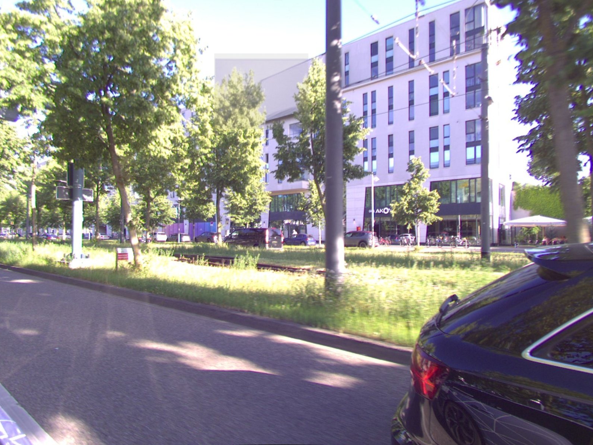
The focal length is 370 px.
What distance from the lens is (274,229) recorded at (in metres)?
59.0

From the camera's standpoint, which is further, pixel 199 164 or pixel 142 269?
pixel 199 164

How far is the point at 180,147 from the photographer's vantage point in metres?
24.1

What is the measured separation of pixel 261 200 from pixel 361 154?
22.6 metres

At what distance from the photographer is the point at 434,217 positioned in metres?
28.8

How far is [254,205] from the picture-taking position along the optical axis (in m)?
40.7

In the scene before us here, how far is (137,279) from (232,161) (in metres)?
16.3

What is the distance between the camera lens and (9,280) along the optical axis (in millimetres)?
11423

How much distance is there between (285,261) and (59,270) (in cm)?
894

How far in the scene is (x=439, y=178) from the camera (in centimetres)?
4077

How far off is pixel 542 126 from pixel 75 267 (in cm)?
1893

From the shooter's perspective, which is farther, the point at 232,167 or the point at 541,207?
the point at 541,207

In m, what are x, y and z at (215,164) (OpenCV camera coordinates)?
(-5.49, -3.79, 24.83)

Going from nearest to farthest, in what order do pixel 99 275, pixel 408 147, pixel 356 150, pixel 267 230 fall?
pixel 99 275 → pixel 356 150 → pixel 408 147 → pixel 267 230

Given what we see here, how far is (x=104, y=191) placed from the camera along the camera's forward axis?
123ft

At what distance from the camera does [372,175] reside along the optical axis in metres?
18.2

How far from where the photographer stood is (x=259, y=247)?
2098 centimetres

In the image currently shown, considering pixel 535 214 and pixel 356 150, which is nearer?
pixel 356 150

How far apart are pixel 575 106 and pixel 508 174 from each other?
47809 mm

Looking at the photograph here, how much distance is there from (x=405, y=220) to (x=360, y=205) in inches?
719

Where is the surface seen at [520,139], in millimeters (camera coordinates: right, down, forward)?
(8021, -2900, 13618)

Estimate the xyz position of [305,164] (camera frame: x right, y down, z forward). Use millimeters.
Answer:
(459, -2964, 19429)

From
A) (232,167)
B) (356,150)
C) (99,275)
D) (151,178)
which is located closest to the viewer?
(99,275)
